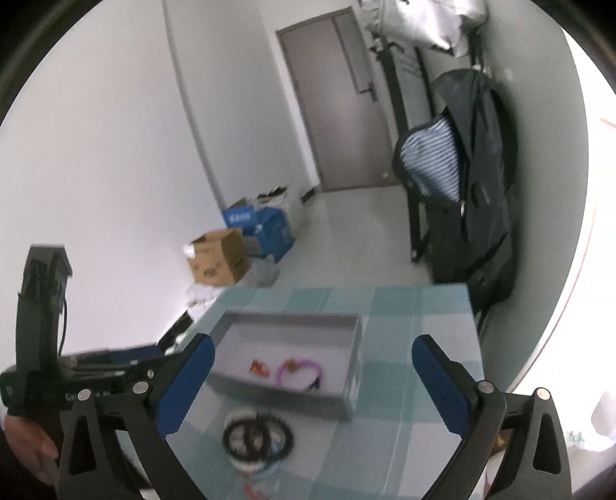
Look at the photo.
**Relative to the camera, is the spot at pixel column 131, row 301 nearer than the spot at pixel column 341, row 180? Format: JSON**
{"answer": true}

**Tell me the distance from the viewpoint to the spot at pixel column 453, row 185. I need it in inches. Format: JSON**
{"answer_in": 12.7}

**Tell which is farther away: the spot at pixel column 386, row 169 or the spot at pixel column 403, row 229. Format: JSON**
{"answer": "spot at pixel column 386, row 169"}

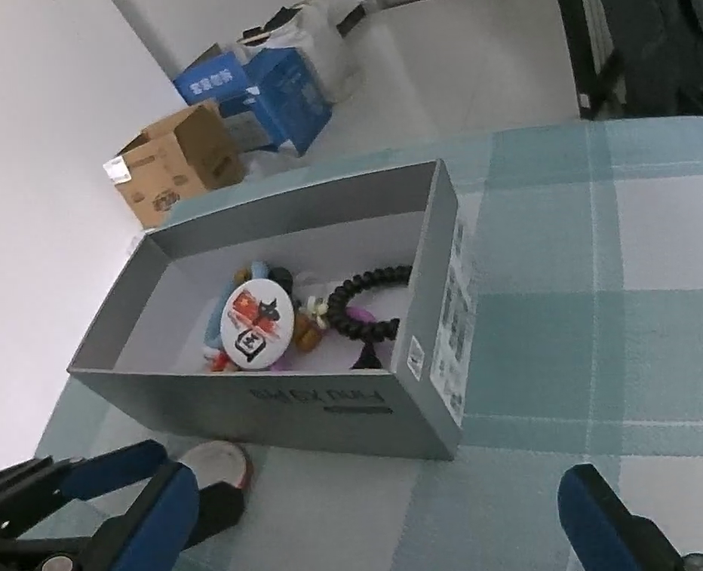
**Relative to the camera, is the spot at pixel column 493, row 564 nearer than the spot at pixel column 323, row 340? Format: JSON**
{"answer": true}

**Tell me the distance from the viewpoint to the spot at pixel column 323, row 402. I need it in inches. Format: JSON**
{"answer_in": 5.5}

**Tell which is farther away: the spot at pixel column 330, row 76 or the spot at pixel column 368, row 479. Format: JSON**
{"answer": "spot at pixel column 330, row 76"}

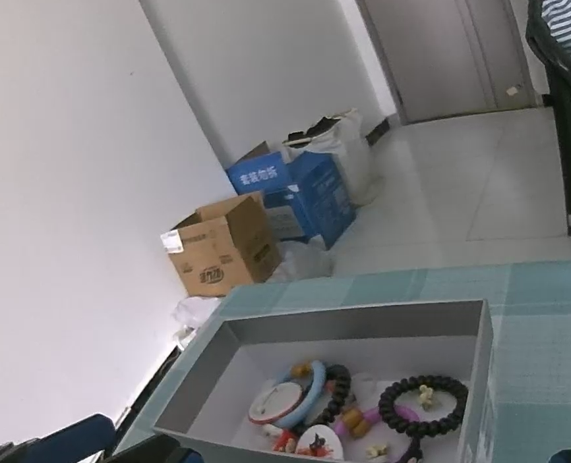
**Relative to the camera, is the spot at pixel column 268, row 118 nearer than the spot at pixel column 410, row 84? Format: JSON**
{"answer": true}

**Tell me the distance from the viewpoint to the spot at pixel column 357, row 64. I need it in inches. Format: JSON**
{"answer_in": 89.0}

**Tell which is farther away: the spot at pixel column 270, row 296 or the spot at pixel column 91, row 196. Format: JSON**
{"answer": "spot at pixel column 91, row 196"}

